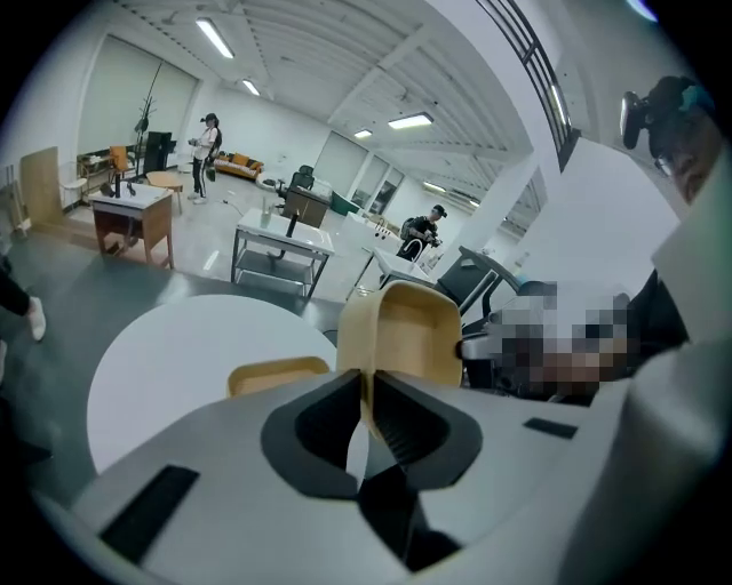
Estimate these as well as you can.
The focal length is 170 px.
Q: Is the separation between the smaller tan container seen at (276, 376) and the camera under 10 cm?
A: no
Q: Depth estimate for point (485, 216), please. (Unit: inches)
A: 60.9 in, roughly.
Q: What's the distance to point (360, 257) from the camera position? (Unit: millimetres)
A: 3608 mm, roughly.
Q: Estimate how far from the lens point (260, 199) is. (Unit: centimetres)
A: About 352.5 cm.
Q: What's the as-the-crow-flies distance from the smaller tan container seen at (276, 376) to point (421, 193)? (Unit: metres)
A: 6.227 m or so.
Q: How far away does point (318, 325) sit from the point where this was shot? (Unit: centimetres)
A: About 125.1 cm.
